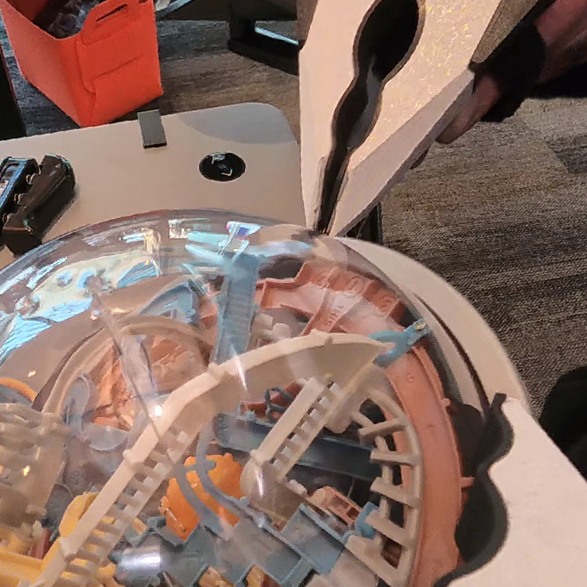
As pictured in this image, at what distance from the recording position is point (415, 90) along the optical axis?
218 millimetres

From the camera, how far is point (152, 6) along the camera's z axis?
69.46 inches

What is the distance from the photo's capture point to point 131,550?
11.0cm

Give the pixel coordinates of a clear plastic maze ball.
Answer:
(172,496)

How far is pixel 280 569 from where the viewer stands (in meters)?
0.109

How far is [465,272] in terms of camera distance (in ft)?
5.075

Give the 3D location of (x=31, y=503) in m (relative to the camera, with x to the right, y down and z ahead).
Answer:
(-0.056, 0.045, 0.109)

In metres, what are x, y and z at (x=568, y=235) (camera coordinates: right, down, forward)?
(0.656, -0.098, 1.664)

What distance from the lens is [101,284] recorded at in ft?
0.519

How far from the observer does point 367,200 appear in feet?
0.722

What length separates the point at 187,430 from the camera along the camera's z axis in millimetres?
120

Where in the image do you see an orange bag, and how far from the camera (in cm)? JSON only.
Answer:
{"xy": [83, 43], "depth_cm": 162.4}
